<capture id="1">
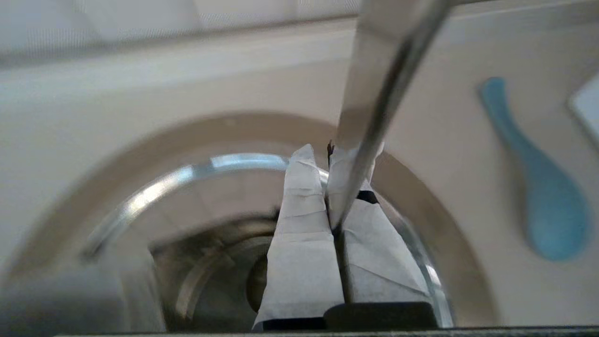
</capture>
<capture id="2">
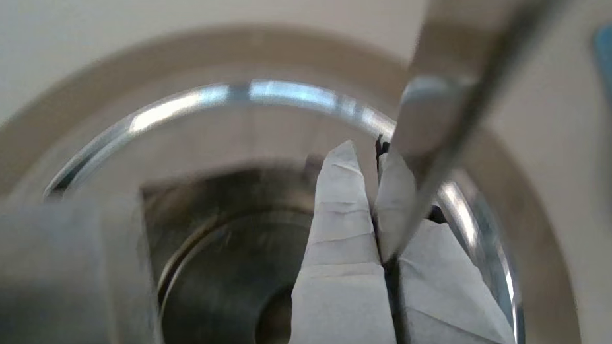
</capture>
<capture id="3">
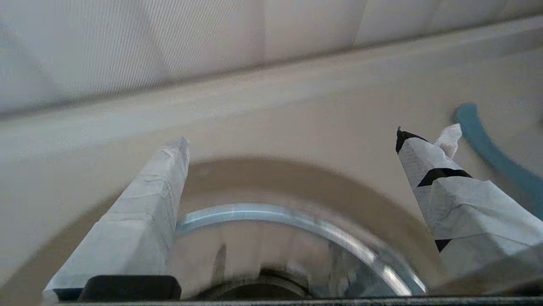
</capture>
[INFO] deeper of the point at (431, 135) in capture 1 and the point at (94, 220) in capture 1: The point at (431, 135) in capture 1.
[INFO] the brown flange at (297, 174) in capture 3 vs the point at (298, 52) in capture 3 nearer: The brown flange at (297, 174) in capture 3.
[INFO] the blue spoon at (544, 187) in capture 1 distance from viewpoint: 23 centimetres.
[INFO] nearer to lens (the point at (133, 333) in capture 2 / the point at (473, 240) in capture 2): The point at (133, 333) in capture 2.
